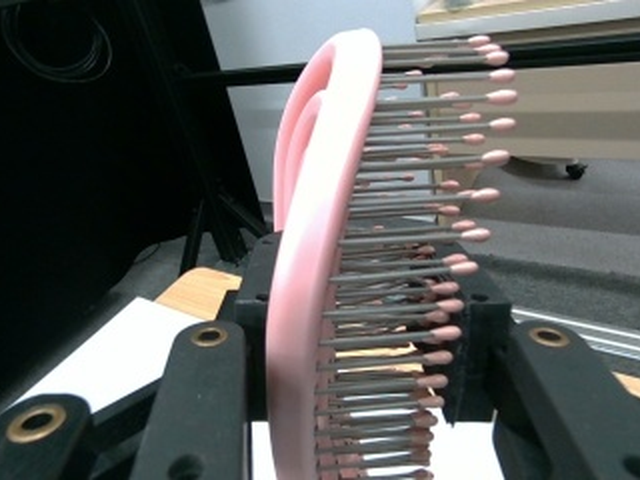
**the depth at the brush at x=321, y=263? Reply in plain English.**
Looking through the camera, the brush at x=321, y=263 is about 6.7 centimeters away.

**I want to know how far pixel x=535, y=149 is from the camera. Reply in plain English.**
The distance from the camera to pixel x=535, y=149 comes out to 127.0 centimeters.

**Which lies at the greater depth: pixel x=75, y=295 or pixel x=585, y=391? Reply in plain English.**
From the camera's viewpoint, the farther of pixel x=75, y=295 and pixel x=585, y=391 is pixel x=75, y=295.

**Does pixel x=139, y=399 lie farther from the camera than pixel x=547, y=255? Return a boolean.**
False

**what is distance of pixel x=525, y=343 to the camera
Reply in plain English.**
The camera is separated from pixel x=525, y=343 by 7.0 centimeters.

